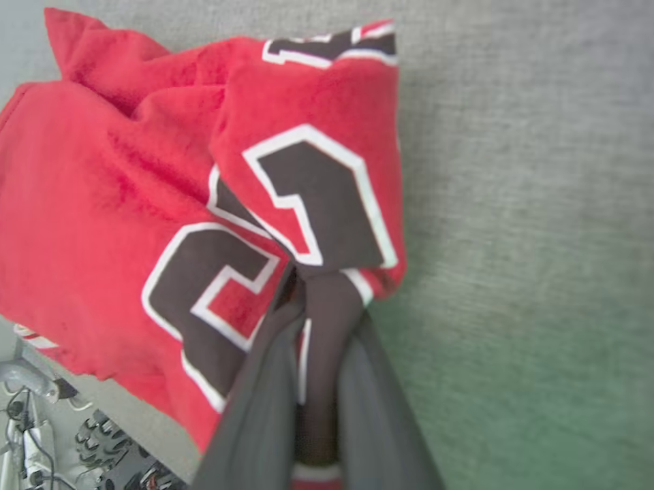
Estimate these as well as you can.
The range from the camera to point x=451, y=135 is 98 mm.
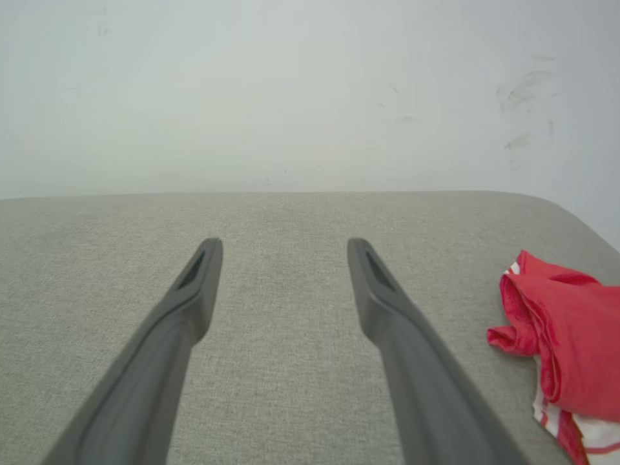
The range from the camera to point x=196, y=65 is 556 mm.
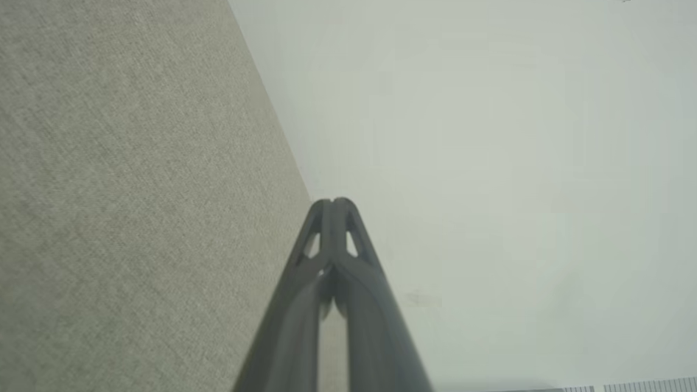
The range from the camera to point x=517, y=347 is 1010 mm.
